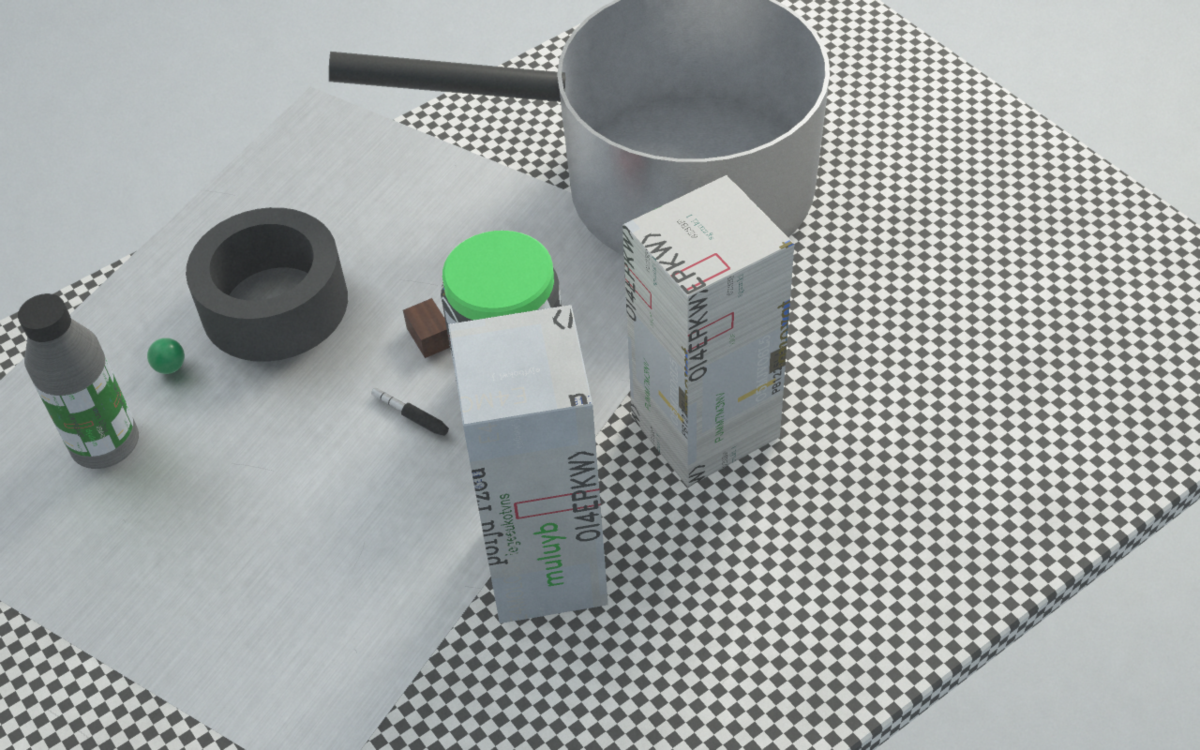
### Assess if the pot at <662, 104> is at a larger distance from the camera than the plug at <412, 412>. Return a boolean.
True

### Tell me the distance from the viewpoint to the block at <427, 327>. (Unit: m) Tell me briefly.
1.15 m.

### Give the depth of the spot at <636, 95> relative to the camera. (Unit: m) Tell me briefly.
Maybe 1.30 m.

### Is the box at <707, 327> further back in the scene than the spot at <1199, 187>? Return a boolean.
False

### Which is nearer to the camera, would you say: the spot at <89, 593> or the spot at <648, 110>? Tell me briefly.
The spot at <89, 593> is nearer the lens.

### The spot at <781, 84> is how far from the camera (m)? Tell me briefly.
I'd say 1.26 m.

### Give me the range from the camera to the spot at <265, 356>. (Unit: m) Tell me briefly.
Around 1.16 m.

### does the spot at <102, 243> exceed 1.1 m in distance from the camera
Return a boolean.
True

